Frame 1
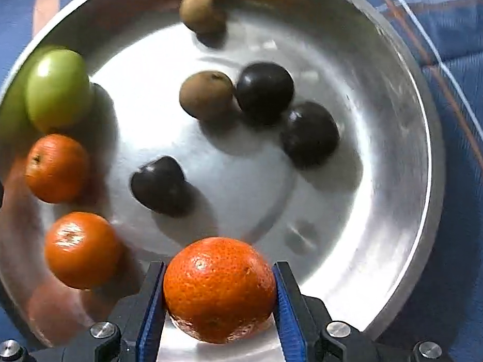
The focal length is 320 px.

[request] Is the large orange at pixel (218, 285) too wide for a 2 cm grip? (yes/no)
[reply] Yes
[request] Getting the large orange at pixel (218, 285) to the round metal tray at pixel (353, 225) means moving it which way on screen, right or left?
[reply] Right
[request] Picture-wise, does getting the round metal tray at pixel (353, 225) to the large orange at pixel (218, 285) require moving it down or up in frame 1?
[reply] Down
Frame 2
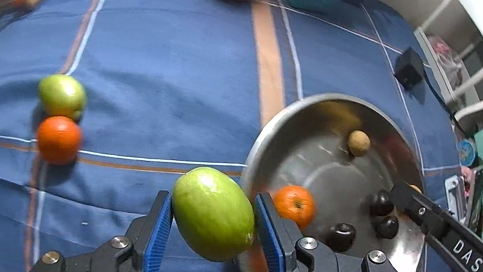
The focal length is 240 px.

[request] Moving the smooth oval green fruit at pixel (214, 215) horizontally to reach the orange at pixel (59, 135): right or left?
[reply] Left
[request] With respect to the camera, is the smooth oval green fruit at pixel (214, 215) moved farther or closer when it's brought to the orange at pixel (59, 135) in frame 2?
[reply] Farther
